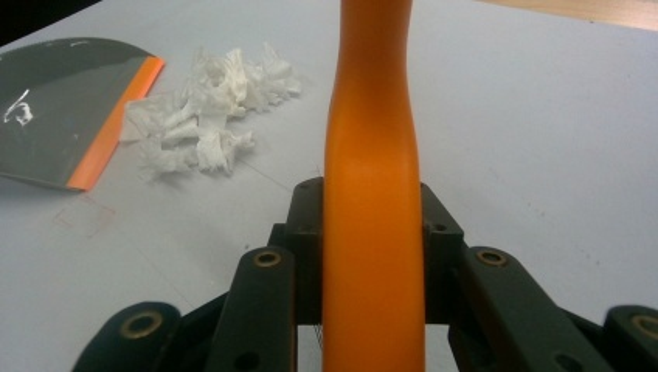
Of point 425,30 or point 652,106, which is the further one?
point 425,30

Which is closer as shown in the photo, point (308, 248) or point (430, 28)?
point (308, 248)

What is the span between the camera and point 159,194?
9.64 inches

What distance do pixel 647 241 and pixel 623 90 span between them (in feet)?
0.429

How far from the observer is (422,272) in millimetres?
76

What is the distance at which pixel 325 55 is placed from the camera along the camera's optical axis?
0.329 meters

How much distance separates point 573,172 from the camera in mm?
211

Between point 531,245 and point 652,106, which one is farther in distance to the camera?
point 652,106

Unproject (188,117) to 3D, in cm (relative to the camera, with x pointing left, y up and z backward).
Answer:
(11.4, 5.6, -27.4)

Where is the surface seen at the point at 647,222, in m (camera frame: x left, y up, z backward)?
(-0.177, -0.020, -0.186)

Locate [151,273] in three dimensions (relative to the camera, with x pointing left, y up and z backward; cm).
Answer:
(10.8, -5.4, -20.6)

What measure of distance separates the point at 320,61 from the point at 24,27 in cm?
45.4

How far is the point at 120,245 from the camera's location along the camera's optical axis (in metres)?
0.221

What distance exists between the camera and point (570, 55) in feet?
0.921

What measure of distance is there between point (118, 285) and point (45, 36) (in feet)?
1.382

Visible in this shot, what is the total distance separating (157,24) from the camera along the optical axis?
0.421 metres

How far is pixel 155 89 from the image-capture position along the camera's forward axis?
0.333m

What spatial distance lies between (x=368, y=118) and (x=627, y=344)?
0.215ft

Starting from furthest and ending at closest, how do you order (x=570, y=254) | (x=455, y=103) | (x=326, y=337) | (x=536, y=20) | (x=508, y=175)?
1. (x=536, y=20)
2. (x=455, y=103)
3. (x=508, y=175)
4. (x=570, y=254)
5. (x=326, y=337)

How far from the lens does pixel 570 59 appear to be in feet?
0.910

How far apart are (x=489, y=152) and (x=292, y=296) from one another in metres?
0.209

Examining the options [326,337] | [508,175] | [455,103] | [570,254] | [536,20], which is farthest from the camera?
[536,20]

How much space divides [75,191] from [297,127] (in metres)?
0.178
